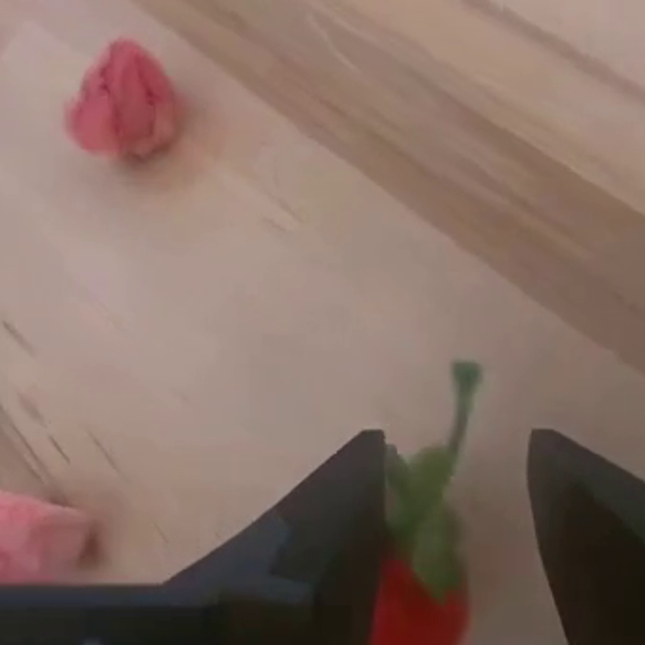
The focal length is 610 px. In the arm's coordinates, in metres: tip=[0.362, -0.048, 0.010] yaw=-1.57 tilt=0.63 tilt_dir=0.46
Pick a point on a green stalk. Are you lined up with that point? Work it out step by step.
Green stalk: at (428, 507)
Spot straight below the gripper: (489, 448)
Offset right in the image: about -0.013 m
Offset up in the image: about -0.013 m
Image right, in the arm's axes = (cos(yaw), sin(yaw)) = (cos(-1.57), sin(-1.57)) = (0.001, -1.000)
Image up, in the arm's axes = (-sin(yaw), cos(yaw)) = (1.000, 0.001)
Move = offset right * image right + offset up * image up = -0.013 * (0.001, -1.000) + (-0.013) * (1.000, 0.001) = (-0.013, 0.013) m
Goal = tip + move = (0.362, -0.048) + (-0.013, 0.013) = (0.349, -0.035) m
Distance to move = sqrt((-0.013)^2 + 0.013^2) = 0.018 m
Lined up (within 0.02 m)? 0.018 < 0.02, so yes
